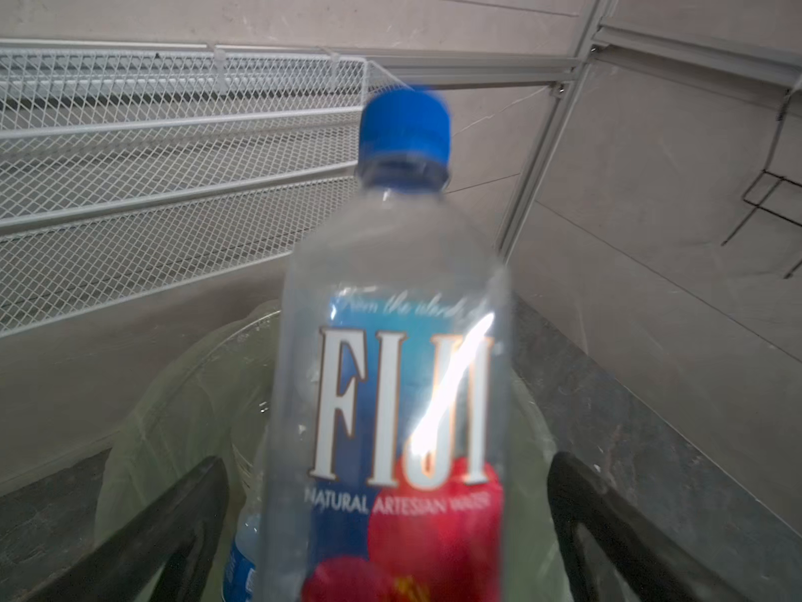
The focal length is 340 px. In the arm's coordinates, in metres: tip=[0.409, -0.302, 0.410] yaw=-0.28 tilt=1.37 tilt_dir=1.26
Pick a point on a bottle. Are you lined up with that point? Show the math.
Bottle: at (393, 390)
Spot straight below the gripper: (389, 479)
Gap right in the image ≈ -0.003 m
Gap up in the image ≈ 0.003 m
Image right, in the arm's axes = (cos(yaw), sin(yaw)) = (cos(-0.28), sin(-0.28)) = (0.961, -0.276)
Image up, in the arm's axes = (-sin(yaw), cos(yaw)) = (0.276, 0.961)
Move = gap right * image right + gap up * image up = -0.003 * (0.961, -0.276) + 0.003 * (0.276, 0.961) = (-0.002, 0.004) m
Target = tip + move = (0.409, -0.302) + (-0.002, 0.004) = (0.407, -0.298) m
Length of the move = sqrt((-0.002)^2 + 0.004^2) = 0.004 m
Lined up (within 0.02 m)? 0.004 < 0.02, so yes
